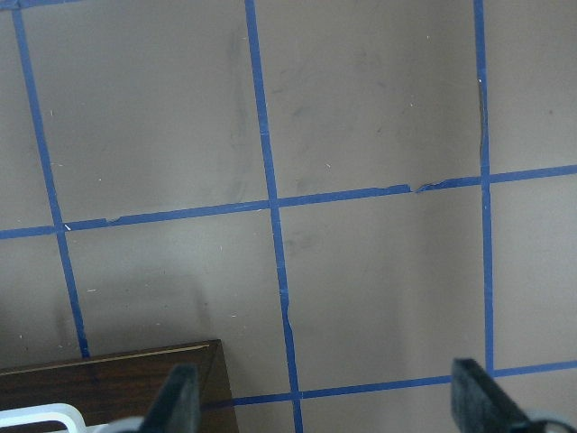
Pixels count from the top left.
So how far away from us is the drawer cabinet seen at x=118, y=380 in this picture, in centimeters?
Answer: Somewhere near 45.1 cm.
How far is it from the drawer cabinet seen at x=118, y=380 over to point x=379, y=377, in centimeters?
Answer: Somewhere around 30.0 cm.
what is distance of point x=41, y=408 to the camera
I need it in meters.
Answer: Estimated at 0.348 m.
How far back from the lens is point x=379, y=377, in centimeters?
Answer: It's about 51.0 cm away.
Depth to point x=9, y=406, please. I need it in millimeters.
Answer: I'd say 429 mm.
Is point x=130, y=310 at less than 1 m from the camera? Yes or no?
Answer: Yes.
